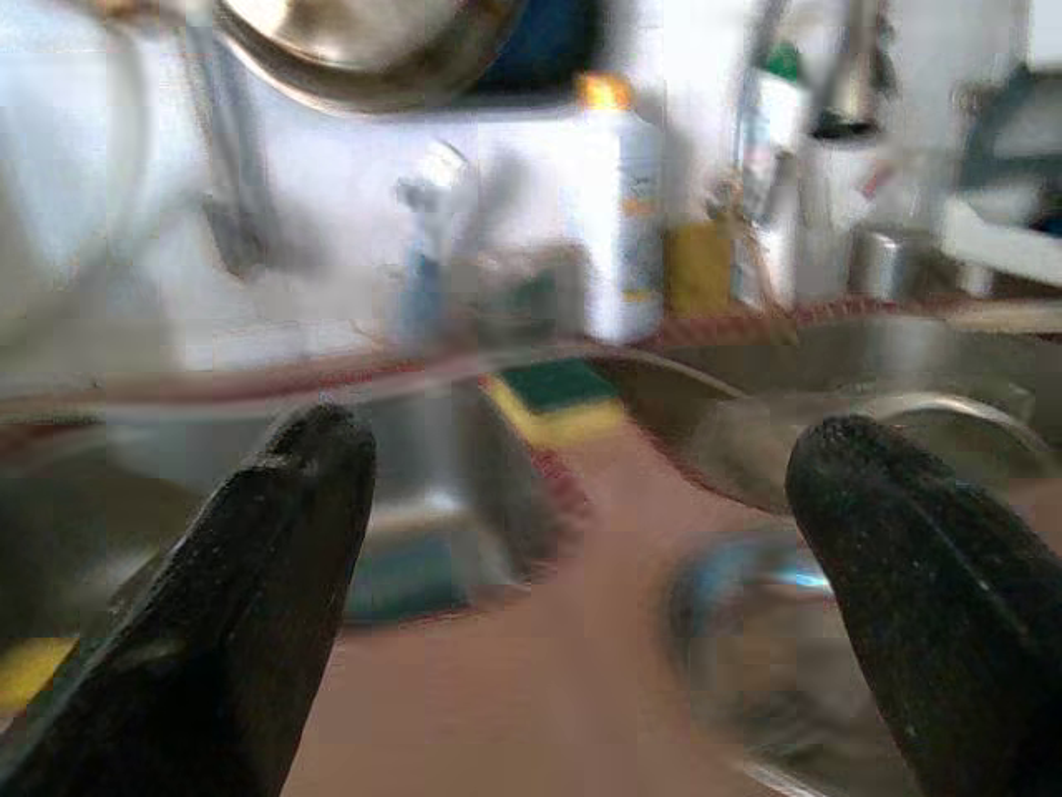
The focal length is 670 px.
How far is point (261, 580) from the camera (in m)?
0.064
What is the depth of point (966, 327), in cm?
60.3
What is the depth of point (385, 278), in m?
0.601
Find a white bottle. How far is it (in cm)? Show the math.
Pixel: (621, 148)
Edges: (618, 77), (618, 342)
Apparent span = 342 - 77 = 265 px
Physical span ≈ 22.5 cm
Depth = focal length * physical span / apparent span = 670 * 22.5 / 265 = 56.9 cm
